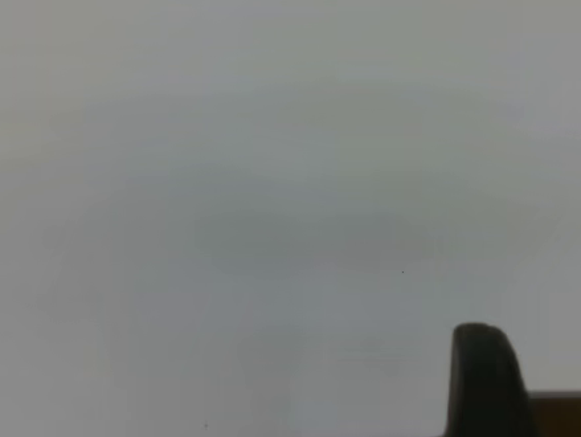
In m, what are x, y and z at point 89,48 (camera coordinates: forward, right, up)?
(0.564, -0.136, 0.116)

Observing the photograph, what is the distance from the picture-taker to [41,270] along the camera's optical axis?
506 millimetres

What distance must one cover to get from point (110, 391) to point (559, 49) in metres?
0.36

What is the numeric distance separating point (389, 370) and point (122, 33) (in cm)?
29.3

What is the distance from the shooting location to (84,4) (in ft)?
1.90

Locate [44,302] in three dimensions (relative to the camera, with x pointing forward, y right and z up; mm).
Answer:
(499, -146, -50)

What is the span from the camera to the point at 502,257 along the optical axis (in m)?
0.49

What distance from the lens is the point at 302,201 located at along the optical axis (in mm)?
511

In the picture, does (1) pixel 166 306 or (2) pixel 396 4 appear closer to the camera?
(1) pixel 166 306

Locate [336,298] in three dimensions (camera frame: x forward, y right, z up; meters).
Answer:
(0.486, 0.028, -0.048)

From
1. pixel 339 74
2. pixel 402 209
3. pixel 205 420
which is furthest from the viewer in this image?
pixel 339 74

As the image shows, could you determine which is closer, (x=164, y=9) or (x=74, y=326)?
(x=74, y=326)

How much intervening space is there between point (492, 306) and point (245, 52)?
238 millimetres

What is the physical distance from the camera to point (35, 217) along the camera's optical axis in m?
0.52

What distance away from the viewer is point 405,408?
46.0 cm

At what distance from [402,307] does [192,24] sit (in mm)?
247

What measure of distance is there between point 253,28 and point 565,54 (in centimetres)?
21.4

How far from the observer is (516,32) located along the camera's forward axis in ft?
1.79

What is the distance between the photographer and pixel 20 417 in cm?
47.5

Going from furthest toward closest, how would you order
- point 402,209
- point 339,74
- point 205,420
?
point 339,74, point 402,209, point 205,420

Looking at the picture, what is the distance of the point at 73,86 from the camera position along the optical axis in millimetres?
553

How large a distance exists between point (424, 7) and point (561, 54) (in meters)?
0.10

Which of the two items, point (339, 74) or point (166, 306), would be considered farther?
point (339, 74)
